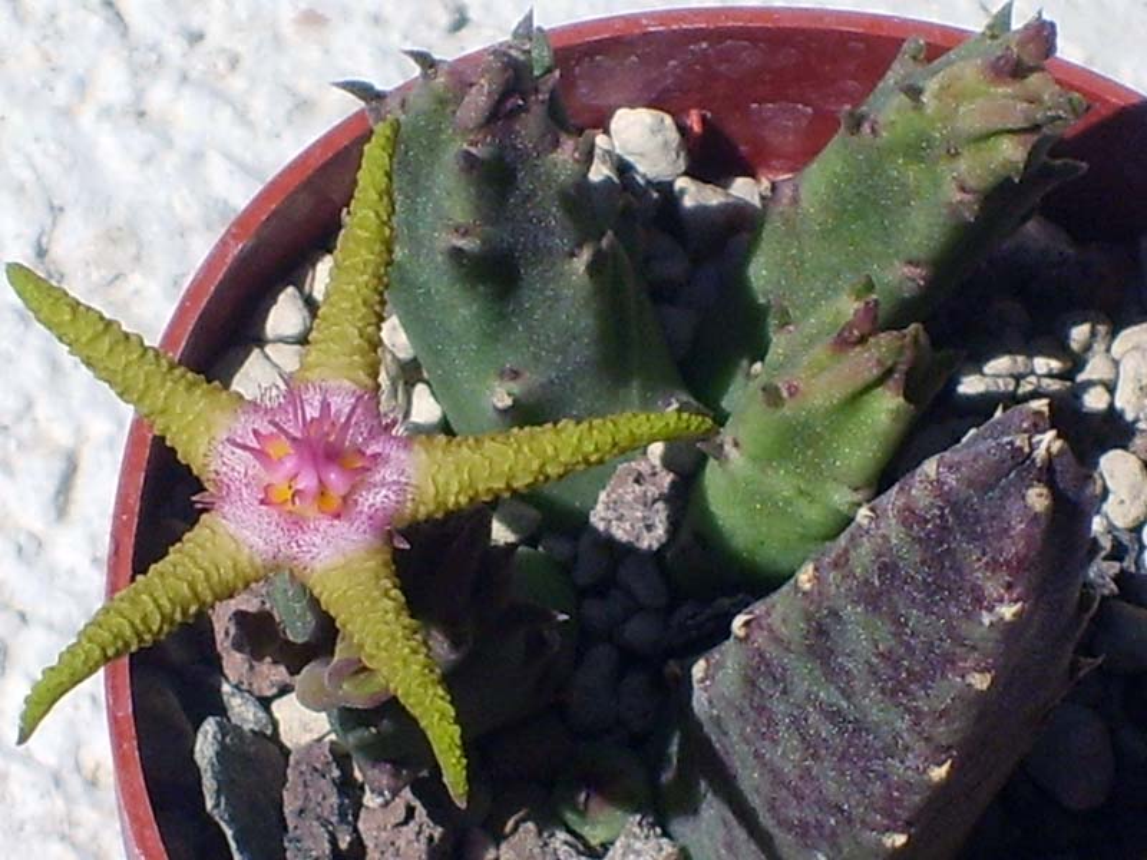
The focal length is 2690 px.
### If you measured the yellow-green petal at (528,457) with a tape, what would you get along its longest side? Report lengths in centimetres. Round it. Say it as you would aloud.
two centimetres

